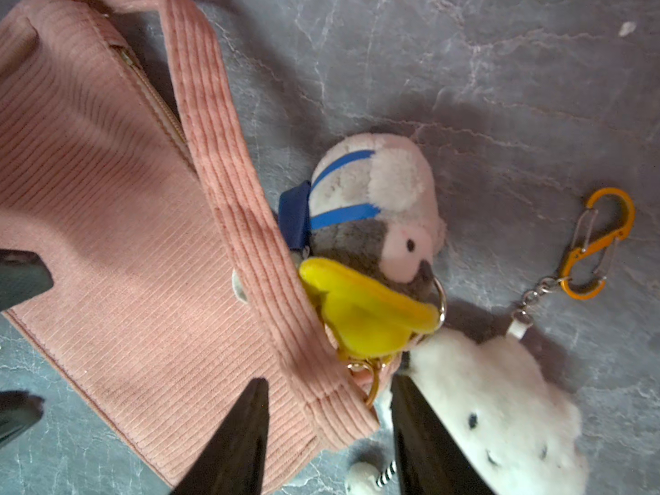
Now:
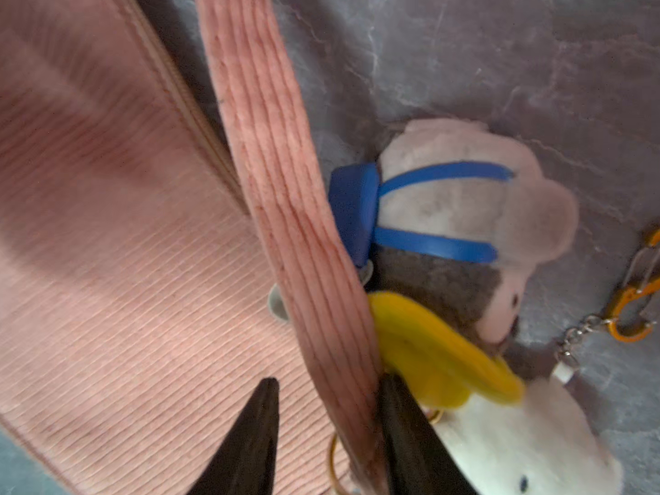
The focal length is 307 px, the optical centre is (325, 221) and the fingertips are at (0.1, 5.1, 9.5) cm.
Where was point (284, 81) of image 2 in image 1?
[230, 120]
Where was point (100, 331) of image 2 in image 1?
[137, 314]
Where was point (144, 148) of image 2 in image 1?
[157, 176]
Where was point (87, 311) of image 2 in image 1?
[127, 299]
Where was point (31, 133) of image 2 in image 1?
[84, 174]
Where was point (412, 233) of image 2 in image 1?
[323, 214]
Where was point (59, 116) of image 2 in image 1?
[102, 161]
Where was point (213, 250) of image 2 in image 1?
[210, 246]
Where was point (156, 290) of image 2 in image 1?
[174, 280]
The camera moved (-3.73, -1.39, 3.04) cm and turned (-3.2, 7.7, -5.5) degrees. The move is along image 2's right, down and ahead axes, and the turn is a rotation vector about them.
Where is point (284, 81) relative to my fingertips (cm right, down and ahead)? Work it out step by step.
Same point in image 1: (230, 120)
Lens distortion: small
Without the rotation = (230, 120) rotated by (3.2, -7.7, 5.5) degrees = (192, 83)
Disparity in x = 192 - 284 = -92 px
Pixels from centre = 192 - 325 = -133 px
Depth = (focal length * move right - pixels from centre * move ahead) / disparity = (307 * (-3.73) - (-133) * 3.04) / (-92) = (-1145.11 - (-404.32)) / (-92) = -740.79 / (-92) = 8.1 cm
Right of the camera: about -1.1 cm
Down from the camera: about -3.4 cm
From the fingertips = (right, down, depth) - fingertips = (-1.1, -3.4, 8.1) - (0.1, 5.1, 9.5) = (-1.2, -8.5, -1.4) cm
Is that point where the fingertips would close? no
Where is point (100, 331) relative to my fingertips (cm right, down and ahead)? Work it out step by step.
Same point in image 1: (137, 314)
Lens distortion: small
Without the rotation = (137, 314) rotated by (3.2, -7.7, 5.5) degrees = (70, 282)
Disparity in y = 282 - 331 = -49 px
Pixels from centre = 282 - 221 = 61 px
Depth = (focal length * move down - pixels from centre * move ahead) / disparity = (307 * (-1.39) - 61 * 3.04) / (-49) = (-426.73 - 185.44) / (-49) = -612.17 / (-49) = 12.5 cm
Right of the camera: about -9.2 cm
Down from the camera: about 4.2 cm
From the fingertips = (right, down, depth) - fingertips = (-9.2, 4.2, 12.5) - (0.1, 5.1, 9.5) = (-9.3, -0.9, 3.0) cm
Is that point where the fingertips would close? no
